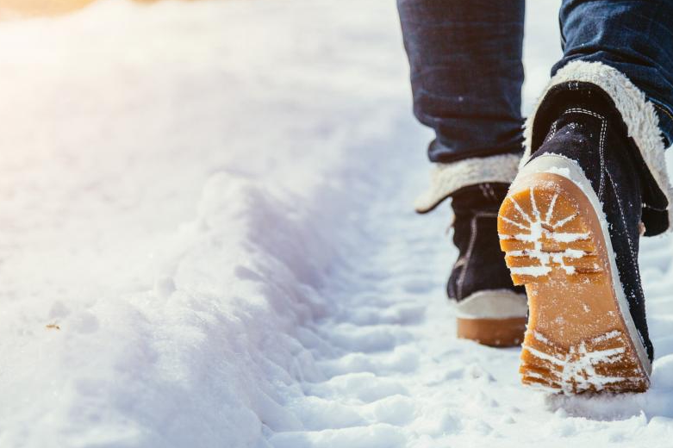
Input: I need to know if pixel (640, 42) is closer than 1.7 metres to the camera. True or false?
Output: true
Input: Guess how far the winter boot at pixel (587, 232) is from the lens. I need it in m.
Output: 0.787 metres
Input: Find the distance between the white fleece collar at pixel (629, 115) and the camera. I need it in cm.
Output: 82.0 centimetres
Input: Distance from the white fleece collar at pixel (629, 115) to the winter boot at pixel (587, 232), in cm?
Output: 10.4 centimetres
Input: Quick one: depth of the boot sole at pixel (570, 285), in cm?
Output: 80.5 centimetres
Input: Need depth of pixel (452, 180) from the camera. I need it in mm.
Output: 1056 millimetres
